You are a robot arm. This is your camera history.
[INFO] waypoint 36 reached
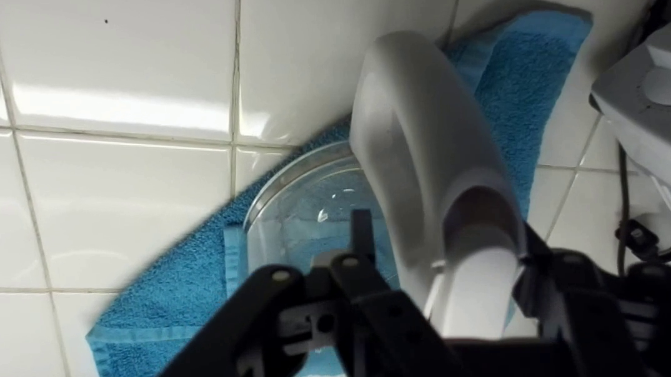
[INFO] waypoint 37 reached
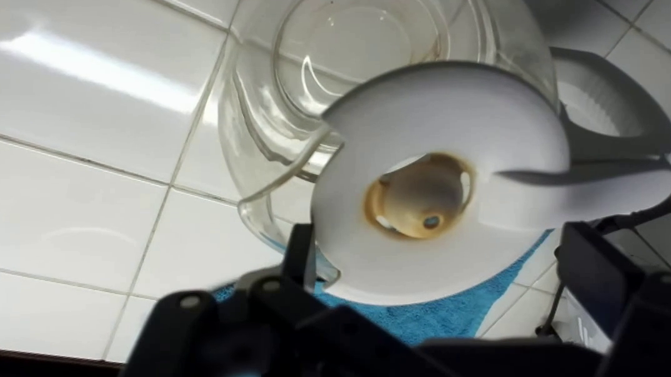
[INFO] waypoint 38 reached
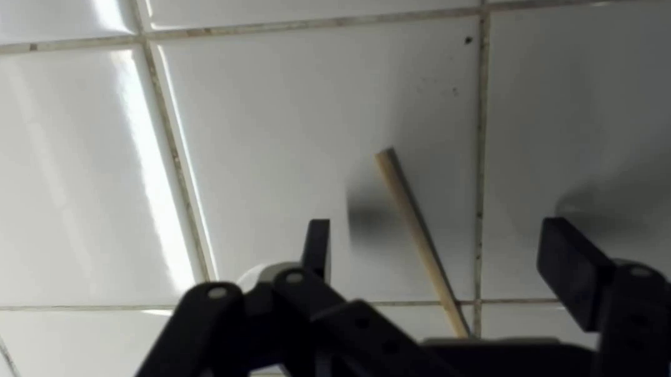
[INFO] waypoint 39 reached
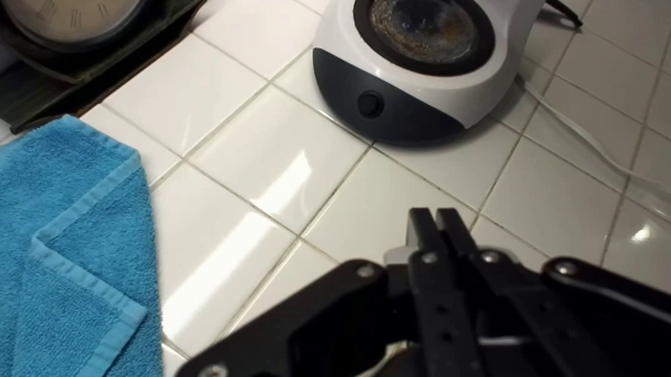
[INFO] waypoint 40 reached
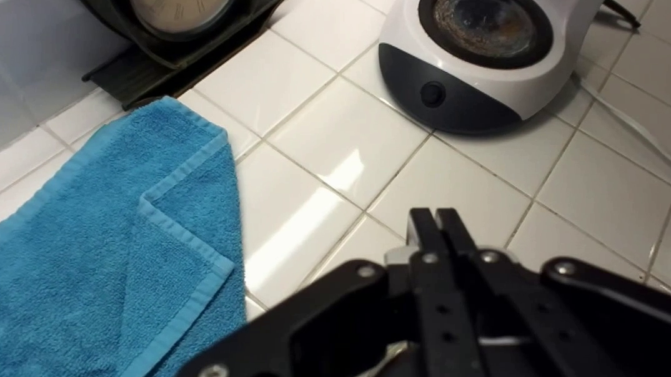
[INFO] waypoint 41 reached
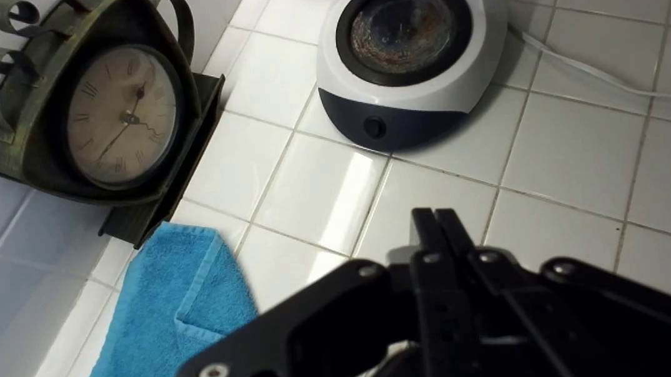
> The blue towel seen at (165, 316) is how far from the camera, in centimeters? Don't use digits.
forty-six centimetres
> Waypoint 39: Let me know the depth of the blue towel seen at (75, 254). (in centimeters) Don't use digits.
thirty-two centimetres
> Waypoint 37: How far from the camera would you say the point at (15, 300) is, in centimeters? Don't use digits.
thirty-five centimetres
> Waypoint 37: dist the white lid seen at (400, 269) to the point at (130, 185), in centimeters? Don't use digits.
twenty-one centimetres
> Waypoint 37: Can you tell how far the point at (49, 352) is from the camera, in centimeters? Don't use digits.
thirty-nine centimetres
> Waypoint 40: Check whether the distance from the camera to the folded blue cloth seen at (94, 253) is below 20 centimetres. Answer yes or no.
no
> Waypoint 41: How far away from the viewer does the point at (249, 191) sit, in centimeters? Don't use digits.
forty-nine centimetres
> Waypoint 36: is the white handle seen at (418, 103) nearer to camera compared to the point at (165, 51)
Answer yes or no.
yes
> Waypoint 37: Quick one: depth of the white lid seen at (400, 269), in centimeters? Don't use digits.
eighteen centimetres
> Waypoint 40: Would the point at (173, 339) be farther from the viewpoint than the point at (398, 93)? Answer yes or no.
no
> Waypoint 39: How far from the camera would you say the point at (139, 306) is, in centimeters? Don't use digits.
thirty centimetres
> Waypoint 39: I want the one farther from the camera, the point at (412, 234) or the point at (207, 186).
the point at (207, 186)
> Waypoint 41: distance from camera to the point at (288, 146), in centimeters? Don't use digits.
fifty centimetres
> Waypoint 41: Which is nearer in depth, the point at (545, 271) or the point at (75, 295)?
the point at (545, 271)
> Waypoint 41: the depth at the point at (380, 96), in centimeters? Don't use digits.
forty-four centimetres
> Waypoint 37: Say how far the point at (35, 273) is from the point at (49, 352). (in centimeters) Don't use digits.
nine centimetres
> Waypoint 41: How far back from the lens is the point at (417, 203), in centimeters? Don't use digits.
forty-five centimetres
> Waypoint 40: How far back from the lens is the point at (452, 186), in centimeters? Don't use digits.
forty-one centimetres
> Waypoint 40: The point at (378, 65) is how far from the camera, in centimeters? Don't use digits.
forty-eight centimetres
